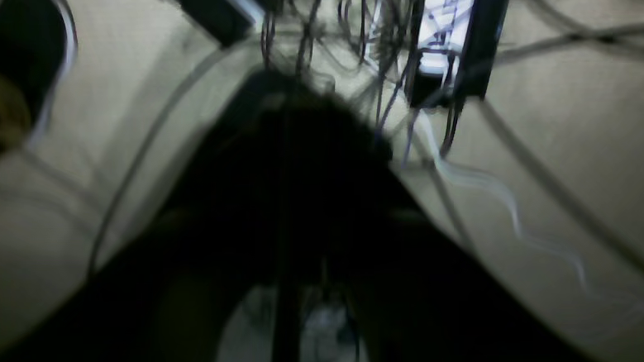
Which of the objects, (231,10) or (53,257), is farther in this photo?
(53,257)

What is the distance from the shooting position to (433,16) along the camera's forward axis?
55.0 cm

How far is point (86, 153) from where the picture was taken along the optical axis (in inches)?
29.06

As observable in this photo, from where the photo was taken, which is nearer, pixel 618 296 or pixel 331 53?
pixel 331 53

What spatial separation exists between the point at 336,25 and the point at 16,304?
91.5 cm

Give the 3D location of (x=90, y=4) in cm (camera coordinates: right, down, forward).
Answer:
(-32.1, -24.5, 59.4)

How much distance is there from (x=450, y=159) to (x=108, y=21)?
22.29 inches

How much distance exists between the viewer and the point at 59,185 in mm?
780

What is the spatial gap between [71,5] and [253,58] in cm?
26.2

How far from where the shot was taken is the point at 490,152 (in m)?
0.745

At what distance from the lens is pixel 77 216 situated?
81.8cm

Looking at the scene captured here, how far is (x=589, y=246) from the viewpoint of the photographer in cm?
84.0

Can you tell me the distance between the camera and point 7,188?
0.791 metres

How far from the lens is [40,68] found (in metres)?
0.634

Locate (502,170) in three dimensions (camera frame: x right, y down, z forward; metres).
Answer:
(0.299, -0.018, 0.762)

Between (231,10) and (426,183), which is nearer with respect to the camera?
(231,10)

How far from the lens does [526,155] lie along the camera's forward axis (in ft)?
2.442

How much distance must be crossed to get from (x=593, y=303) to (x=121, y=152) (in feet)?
3.069

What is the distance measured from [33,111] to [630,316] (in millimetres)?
1149

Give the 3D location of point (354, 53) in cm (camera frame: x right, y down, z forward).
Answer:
(4.4, -17.9, 62.1)

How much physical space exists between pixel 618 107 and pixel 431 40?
0.335m
